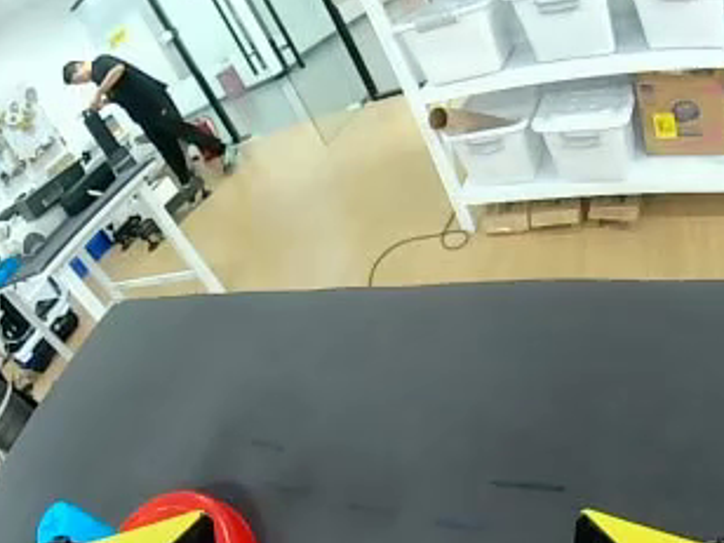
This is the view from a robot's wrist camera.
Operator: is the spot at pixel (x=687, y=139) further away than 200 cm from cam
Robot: no
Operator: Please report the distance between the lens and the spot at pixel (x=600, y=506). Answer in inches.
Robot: About 9.0 in from the camera.
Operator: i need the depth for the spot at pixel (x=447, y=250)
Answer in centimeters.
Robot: It's roughly 173.1 cm from the lens.
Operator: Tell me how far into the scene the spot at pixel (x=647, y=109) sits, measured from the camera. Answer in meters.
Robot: Looks like 1.251 m.
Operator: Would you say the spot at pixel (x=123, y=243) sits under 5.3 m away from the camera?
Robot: yes
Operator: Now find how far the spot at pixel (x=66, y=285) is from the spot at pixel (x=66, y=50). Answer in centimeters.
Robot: Approximately 357.6 cm.
